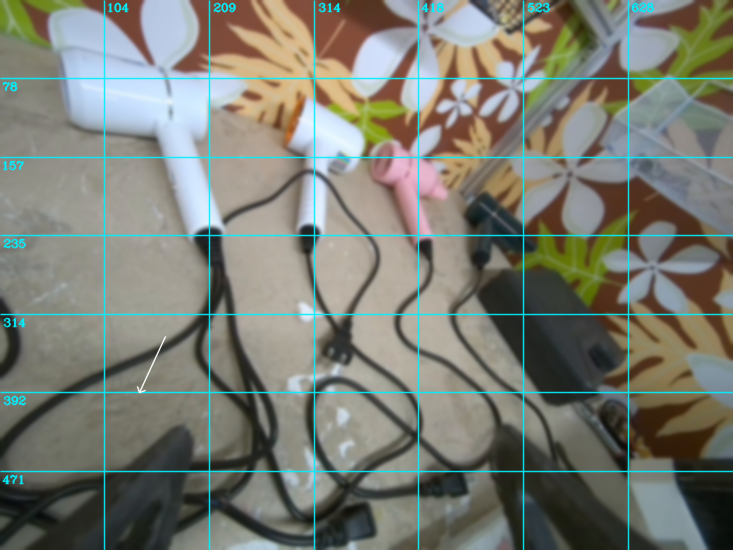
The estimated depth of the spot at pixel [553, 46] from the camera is 63.3 cm.
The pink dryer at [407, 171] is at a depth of 55.7 cm.
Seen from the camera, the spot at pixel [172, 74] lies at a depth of 30.2 cm.
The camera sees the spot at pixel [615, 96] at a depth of 64.3 cm.
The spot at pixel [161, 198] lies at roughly 29.0 cm from the camera.
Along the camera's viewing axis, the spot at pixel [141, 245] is 25.1 cm out.
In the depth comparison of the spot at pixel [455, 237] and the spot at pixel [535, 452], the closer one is the spot at pixel [535, 452].
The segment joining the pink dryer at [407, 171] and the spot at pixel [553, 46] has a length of 39.7 cm.
